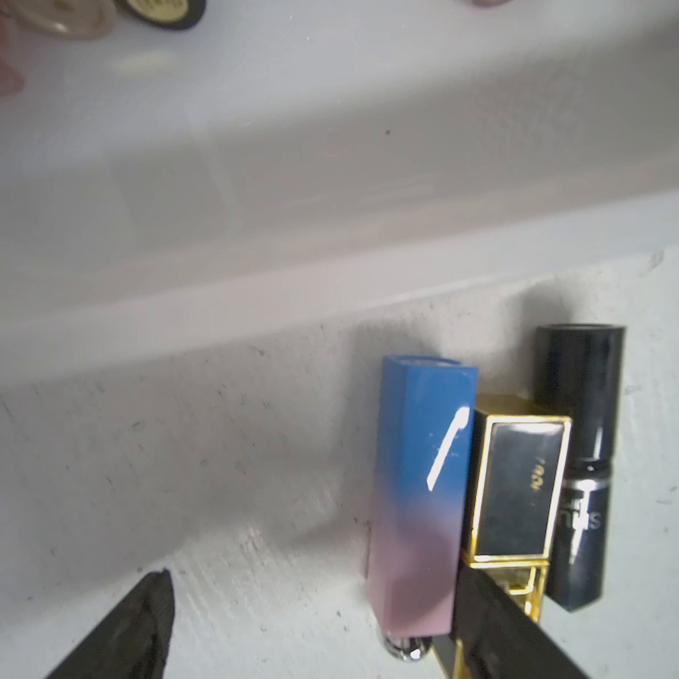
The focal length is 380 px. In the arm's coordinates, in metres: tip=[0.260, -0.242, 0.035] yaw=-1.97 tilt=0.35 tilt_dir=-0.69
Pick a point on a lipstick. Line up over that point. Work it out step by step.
Lipstick: pixel (578, 352)
Where the gripper would land: (289, 529)
Error right in the picture ≈ 0.078 m
Error up in the picture ≈ 0.052 m
Picture right, in the arm's axes = (cos(yaw), sin(yaw)) = (cos(-1.97), sin(-1.97)) = (-0.389, -0.921)
Picture up, in the arm's axes = (-sin(yaw), cos(yaw)) = (0.921, -0.389)
Move = error right · picture right + error up · picture up = 0.078 · (-0.389, -0.921) + 0.052 · (0.921, -0.389) = (0.018, -0.092) m
New position = tip + move = (0.260, -0.242) + (0.018, -0.092) = (0.278, -0.334) m
Distance to move = √(0.018² + (-0.092)²) = 0.094 m
Already lined up (within 0.02 m)? 0.094 ≥ 0.02, so no
